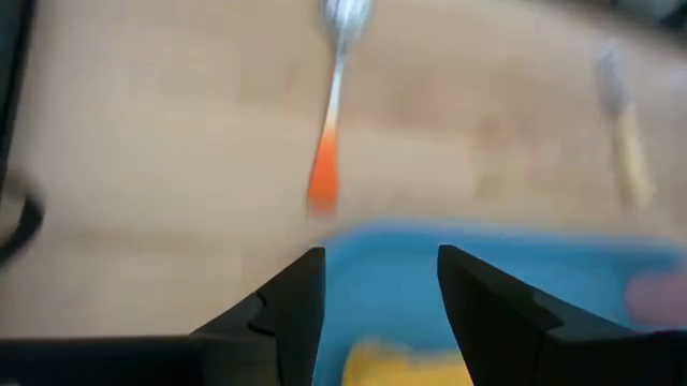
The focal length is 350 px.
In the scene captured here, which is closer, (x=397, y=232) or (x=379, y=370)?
(x=379, y=370)

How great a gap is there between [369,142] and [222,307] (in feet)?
0.505

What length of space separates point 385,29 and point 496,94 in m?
0.122

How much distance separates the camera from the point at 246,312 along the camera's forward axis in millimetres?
66

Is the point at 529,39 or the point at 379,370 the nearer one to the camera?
the point at 379,370

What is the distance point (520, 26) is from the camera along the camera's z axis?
0.360 meters

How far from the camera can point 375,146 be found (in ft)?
0.878

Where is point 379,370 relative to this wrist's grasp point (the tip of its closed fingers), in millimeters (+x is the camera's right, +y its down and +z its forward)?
(10, 88, 103)

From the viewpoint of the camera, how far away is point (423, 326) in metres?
0.252

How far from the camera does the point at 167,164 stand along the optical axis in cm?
21.2

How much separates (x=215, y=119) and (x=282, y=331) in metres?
0.196

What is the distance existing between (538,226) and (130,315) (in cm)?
32.1

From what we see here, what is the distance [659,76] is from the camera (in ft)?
1.456

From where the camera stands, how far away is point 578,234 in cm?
33.1

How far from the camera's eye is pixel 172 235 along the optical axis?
0.205 m

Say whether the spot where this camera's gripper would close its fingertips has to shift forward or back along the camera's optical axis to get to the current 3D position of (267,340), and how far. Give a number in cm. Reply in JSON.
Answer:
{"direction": "back", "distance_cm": 5.3}

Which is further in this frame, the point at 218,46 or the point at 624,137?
the point at 624,137

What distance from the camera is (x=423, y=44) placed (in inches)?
12.04

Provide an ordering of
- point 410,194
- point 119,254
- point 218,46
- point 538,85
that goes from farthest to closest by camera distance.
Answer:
1. point 538,85
2. point 410,194
3. point 218,46
4. point 119,254

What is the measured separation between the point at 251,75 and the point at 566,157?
309 millimetres

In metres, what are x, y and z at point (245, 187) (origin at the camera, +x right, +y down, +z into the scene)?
(-0.066, -0.006, 0.226)

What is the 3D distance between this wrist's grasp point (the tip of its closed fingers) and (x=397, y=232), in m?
0.153

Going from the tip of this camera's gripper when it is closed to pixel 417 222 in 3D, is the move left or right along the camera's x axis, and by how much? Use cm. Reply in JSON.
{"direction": "right", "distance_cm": 4.4}

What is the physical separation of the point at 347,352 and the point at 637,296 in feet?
0.993

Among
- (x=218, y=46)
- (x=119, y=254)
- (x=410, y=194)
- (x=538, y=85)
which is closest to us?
(x=119, y=254)

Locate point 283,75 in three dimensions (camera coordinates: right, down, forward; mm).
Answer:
(-45, -88, 251)

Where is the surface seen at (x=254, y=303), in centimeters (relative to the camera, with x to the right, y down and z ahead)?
(-1.8, 2.1, 6.9)
